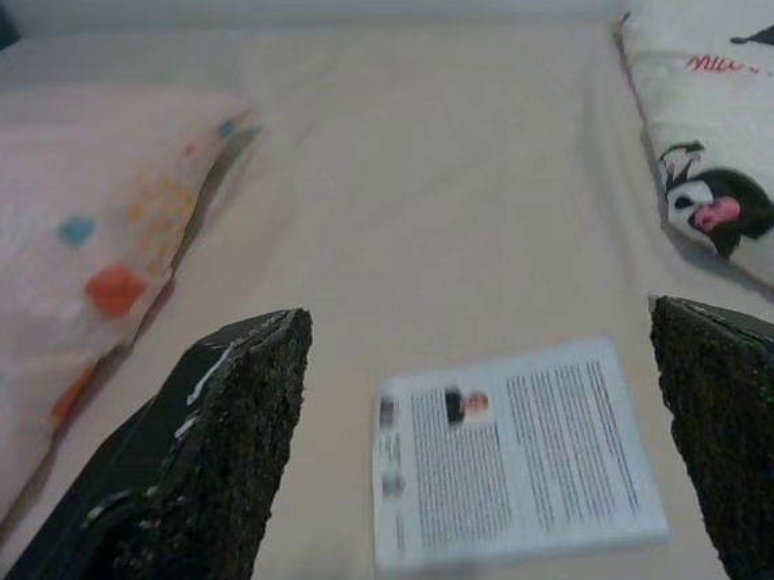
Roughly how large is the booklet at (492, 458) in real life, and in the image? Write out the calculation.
Physical size ≈ 19.2 cm
Opposite edges: (373, 474), (637, 439)
Size in pixels = √((637 - 373)² + (474 - 439)²) = 266 px
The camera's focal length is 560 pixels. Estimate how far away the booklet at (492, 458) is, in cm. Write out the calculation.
Distance from the camera = focal length × physical size / size in pixels = 560 × 19.2 / 266 = 40.4 cm
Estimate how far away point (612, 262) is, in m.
0.534
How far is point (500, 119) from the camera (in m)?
0.737
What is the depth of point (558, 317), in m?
0.499
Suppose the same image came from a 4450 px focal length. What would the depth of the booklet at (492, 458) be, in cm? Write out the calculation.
Distance from the camera = focal length × physical size / size in pixels = 4450 × 19.2 / 266 = 321.2 cm
